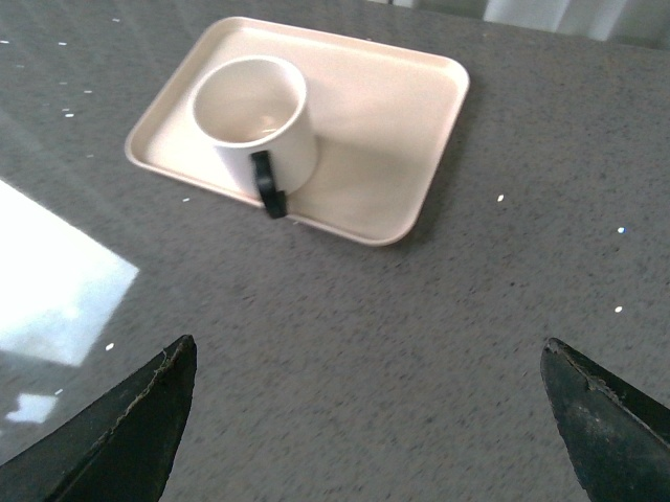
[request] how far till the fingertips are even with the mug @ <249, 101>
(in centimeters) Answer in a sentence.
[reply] The forward distance from the fingertips along the approach axis to the mug @ <249, 101> is 31.4 centimeters.
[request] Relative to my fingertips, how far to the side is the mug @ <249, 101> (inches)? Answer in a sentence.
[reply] Measured left/right from the fingertips, the mug @ <249, 101> sits 3.4 inches left.
